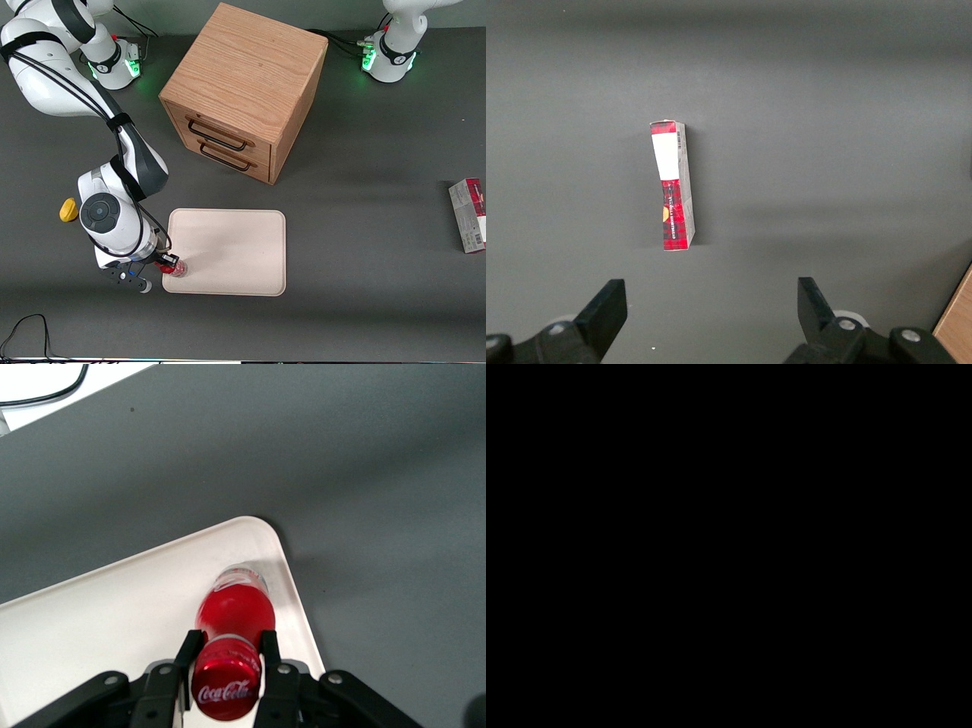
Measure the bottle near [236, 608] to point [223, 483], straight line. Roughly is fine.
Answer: approx. 175 mm
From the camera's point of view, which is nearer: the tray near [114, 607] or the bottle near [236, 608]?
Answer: the bottle
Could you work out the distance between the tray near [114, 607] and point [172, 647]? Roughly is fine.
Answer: approx. 74 mm
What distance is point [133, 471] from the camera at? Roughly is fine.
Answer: approx. 302 mm
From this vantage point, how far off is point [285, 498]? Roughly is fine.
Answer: approx. 292 mm
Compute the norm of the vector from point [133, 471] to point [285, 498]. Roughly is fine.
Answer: approx. 159 mm
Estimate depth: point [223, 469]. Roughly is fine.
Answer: approx. 295 mm
